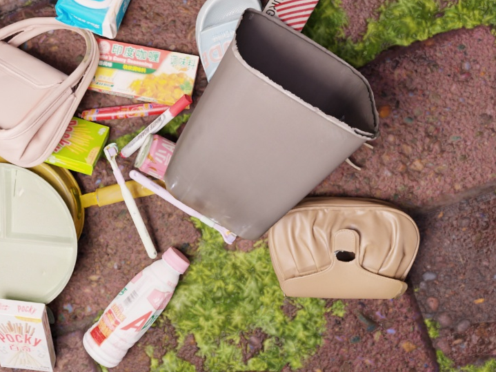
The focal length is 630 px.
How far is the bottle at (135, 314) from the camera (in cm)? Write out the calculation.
Edges: (182, 253), (92, 358)
Actual span ≈ 20.8 cm
Span in pixels = √((182 - 92)² + (358 - 253)²) = 138 px
Depth = focal length · actual span / span in pixels = 630 · 20.8 / 138 = 95.0 cm
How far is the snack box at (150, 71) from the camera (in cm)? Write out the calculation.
Edges: (98, 65), (195, 82)
Actual span ≈ 14.5 cm
Span in pixels = √((195 - 98)² + (82 - 65)²) = 98 px
Depth = focal length · actual span / span in pixels = 630 · 14.5 / 98 = 93.2 cm
